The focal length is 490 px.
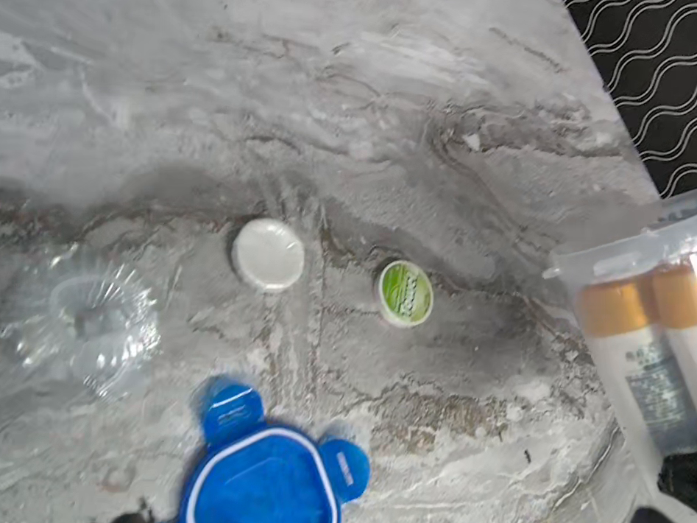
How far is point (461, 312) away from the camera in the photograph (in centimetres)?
37.9

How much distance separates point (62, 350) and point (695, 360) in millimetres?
289

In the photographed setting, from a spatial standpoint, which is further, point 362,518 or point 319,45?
point 319,45

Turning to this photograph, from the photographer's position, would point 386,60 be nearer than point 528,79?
Yes

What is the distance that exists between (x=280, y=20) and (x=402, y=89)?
0.115m

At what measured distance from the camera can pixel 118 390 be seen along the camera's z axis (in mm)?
259

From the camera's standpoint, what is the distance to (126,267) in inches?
10.94

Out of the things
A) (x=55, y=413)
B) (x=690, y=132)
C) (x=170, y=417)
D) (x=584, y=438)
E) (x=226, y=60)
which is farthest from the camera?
(x=690, y=132)

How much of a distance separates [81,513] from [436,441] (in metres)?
0.202

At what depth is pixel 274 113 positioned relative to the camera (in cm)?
36.7

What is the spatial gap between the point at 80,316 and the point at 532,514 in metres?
0.312

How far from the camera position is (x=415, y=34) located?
47.7 cm

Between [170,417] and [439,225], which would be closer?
[170,417]

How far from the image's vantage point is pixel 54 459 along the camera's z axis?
240 millimetres

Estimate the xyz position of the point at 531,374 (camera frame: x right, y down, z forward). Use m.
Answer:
(0.150, 0.086, 0.389)

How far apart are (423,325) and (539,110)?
0.311 metres

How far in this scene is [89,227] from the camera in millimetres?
283

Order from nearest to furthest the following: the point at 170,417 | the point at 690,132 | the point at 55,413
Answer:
the point at 55,413 → the point at 170,417 → the point at 690,132

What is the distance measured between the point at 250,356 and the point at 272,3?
269 mm

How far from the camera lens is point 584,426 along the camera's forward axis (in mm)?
395

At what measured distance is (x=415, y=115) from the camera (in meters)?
0.436

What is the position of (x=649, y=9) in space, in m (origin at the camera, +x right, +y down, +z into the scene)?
(0.390, -0.305, 0.604)

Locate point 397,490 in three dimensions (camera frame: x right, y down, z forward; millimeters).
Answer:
(32, 133, 305)
